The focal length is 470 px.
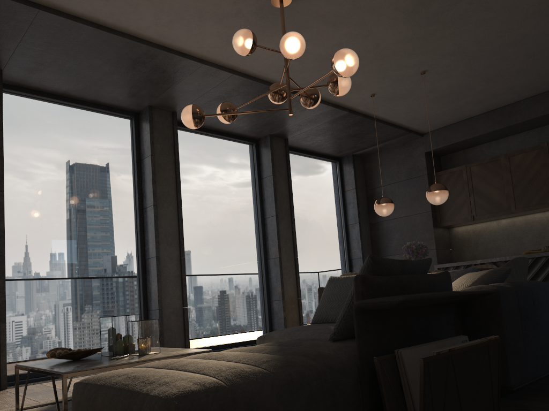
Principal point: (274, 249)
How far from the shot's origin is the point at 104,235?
5328 mm

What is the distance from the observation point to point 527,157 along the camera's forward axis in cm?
651

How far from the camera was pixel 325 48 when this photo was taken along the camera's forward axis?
4722 mm

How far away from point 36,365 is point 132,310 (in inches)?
99.5

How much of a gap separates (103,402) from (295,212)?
591 centimetres

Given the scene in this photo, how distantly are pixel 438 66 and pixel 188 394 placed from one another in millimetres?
4999

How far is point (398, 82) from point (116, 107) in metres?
3.35

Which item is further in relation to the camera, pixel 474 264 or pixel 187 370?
pixel 474 264

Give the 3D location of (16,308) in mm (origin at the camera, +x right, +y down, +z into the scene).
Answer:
(-2527, 585, 4635)

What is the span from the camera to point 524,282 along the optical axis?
2.81 metres

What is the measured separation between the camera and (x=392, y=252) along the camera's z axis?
26.0ft

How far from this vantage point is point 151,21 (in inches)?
160

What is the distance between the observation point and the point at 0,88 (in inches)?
178

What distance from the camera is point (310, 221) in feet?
25.2

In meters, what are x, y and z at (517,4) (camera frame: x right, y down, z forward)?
(2.17, -2.18, 4.22)

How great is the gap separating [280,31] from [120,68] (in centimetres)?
163

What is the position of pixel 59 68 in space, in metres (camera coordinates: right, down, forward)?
(-2.09, -1.76, 4.60)

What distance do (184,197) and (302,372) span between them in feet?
15.2

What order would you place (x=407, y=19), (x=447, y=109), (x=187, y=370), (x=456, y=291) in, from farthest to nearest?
(x=447, y=109), (x=407, y=19), (x=456, y=291), (x=187, y=370)

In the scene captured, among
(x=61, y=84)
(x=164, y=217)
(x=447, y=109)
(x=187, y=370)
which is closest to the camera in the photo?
(x=187, y=370)

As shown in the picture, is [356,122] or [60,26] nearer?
[60,26]

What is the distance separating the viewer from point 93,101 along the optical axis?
5.39 meters

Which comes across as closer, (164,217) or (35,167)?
(35,167)
